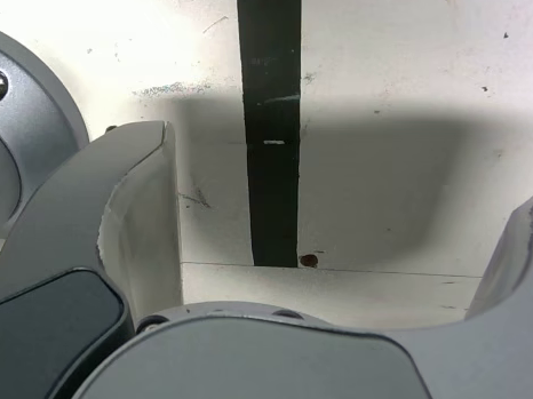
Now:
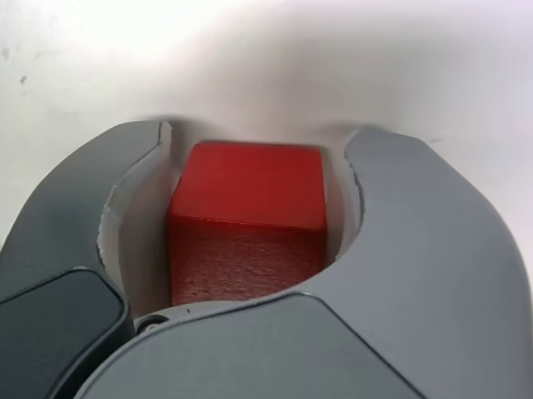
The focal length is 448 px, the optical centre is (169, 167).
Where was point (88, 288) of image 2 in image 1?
on the gripper
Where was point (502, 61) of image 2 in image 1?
out of view
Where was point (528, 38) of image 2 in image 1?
out of view
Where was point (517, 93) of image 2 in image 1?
out of view
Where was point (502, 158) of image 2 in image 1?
out of view
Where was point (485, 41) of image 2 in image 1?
out of view
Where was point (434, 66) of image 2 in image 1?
out of view
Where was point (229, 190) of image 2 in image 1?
out of view
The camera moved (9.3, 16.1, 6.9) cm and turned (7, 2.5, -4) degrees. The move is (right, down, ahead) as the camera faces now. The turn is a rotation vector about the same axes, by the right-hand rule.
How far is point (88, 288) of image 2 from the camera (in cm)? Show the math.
Match in image 1: it moves with the camera, so can't triangulate
Depth by eye ≈ 7.2 cm
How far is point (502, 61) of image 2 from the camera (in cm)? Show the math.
Match in image 1: out of view, so can't triangulate
Depth by eye ≈ 13.1 cm
